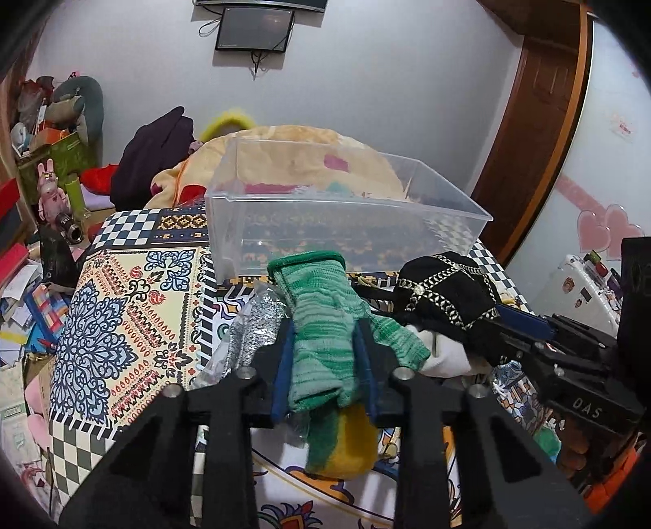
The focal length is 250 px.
Would you say point column 446, row 194 is behind point column 486, row 158, depth-wise, from the camera's view? Reply YES or NO.
NO
Compute the depth of the green glove at column 325, row 317 in camera coordinates. [centimetres]
approximately 12.2 cm
Depth of point column 284, row 271 from the viewer in centimetres?
approximately 15.4 cm
Can you tell how far point column 411, row 56 is from the camera in centimetres?
approximately 119.3 cm
Please give distance of point column 230, row 252 from the green glove at column 325, row 317. [centimetres]
approximately 9.0 cm
Any idea how far point column 446, row 194 is from point column 486, row 158 in centimetres?
approximately 228.6 cm
